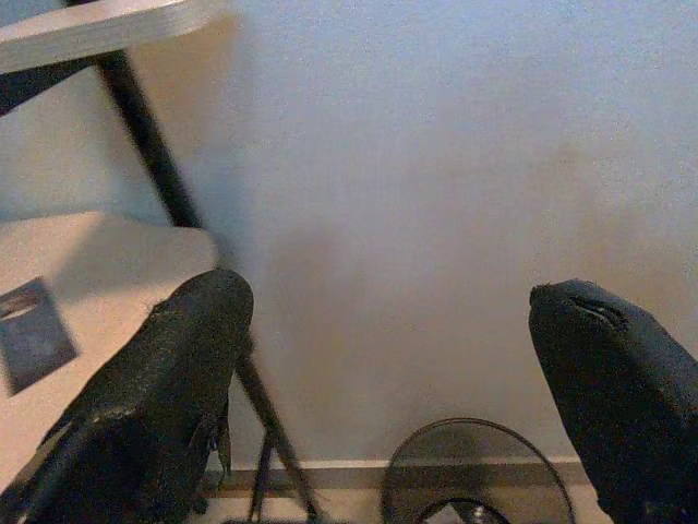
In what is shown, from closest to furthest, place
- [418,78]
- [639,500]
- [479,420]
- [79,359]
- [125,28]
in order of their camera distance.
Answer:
[639,500] < [125,28] < [79,359] < [418,78] < [479,420]

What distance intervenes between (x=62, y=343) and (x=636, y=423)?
383mm

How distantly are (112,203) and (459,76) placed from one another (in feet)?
1.233

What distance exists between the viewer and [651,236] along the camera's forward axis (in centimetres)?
47.6

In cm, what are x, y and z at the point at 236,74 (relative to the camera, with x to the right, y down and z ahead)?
(-10.2, -16.2, 38.6)

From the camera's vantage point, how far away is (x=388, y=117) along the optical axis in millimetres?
409

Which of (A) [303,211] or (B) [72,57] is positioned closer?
(B) [72,57]

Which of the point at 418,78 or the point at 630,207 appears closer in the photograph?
the point at 418,78

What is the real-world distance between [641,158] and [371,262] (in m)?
0.291

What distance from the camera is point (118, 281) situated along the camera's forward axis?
0.388 m

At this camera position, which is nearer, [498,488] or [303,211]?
[303,211]

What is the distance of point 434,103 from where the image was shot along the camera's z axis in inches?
15.66

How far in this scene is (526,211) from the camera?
0.466 metres

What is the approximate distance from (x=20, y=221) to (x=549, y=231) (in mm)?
587

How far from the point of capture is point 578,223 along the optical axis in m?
0.471

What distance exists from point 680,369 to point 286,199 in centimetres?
43.0

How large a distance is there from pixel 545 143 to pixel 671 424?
406mm

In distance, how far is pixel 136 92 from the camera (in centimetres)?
38.2

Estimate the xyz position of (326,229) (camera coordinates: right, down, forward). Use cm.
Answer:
(-2.9, -3.5, 49.5)

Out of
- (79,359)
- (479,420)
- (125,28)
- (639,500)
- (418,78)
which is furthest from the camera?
(479,420)

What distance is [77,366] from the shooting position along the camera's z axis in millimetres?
323

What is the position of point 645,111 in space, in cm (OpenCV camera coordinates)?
(26.1, -13.3, 39.5)

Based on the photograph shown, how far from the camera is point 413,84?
1.275ft
